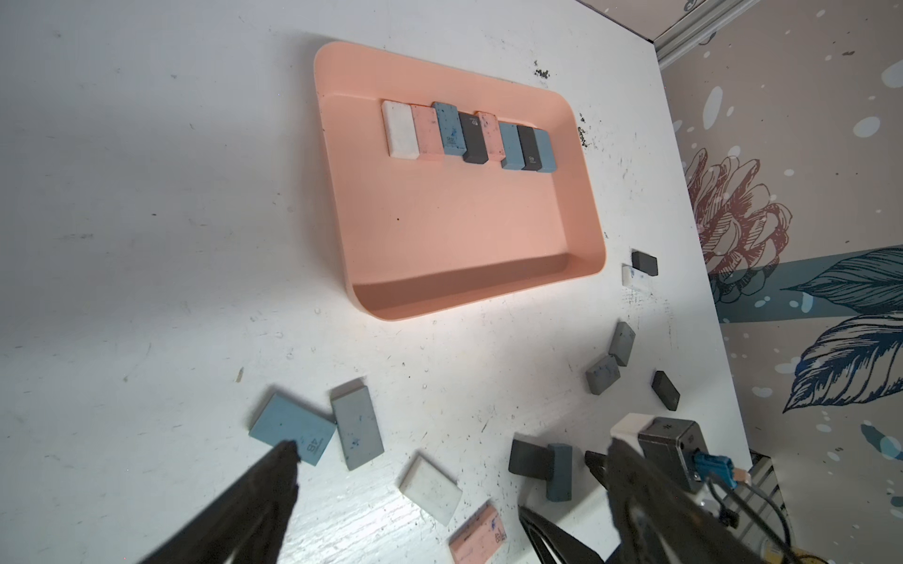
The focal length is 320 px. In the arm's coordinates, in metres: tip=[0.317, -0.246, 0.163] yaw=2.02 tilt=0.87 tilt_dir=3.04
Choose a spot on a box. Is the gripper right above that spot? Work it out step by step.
Box: at (440, 234)
Spot straight below the gripper: (339, 403)
Error right in the image ≈ 0.078 m
Error up in the image ≈ 0.127 m
Image right, in the arm's axes = (cos(yaw), sin(yaw)) = (cos(2.02), sin(2.02)) = (-0.434, 0.901)
Image up, in the arm's axes = (-sin(yaw), cos(yaw)) = (-0.901, -0.434)
Move = error right × image right + error up × image up = 0.078 × (-0.434, 0.901) + 0.127 × (-0.901, -0.434) = (-0.148, 0.015) m
Goal = tip + move = (0.317, -0.246) + (-0.148, 0.015) = (0.169, -0.231) m
Length of the move = √((-0.148)² + 0.015²) = 0.149 m
Lined up (within 0.02 m)? 0.149 ≥ 0.02, so no
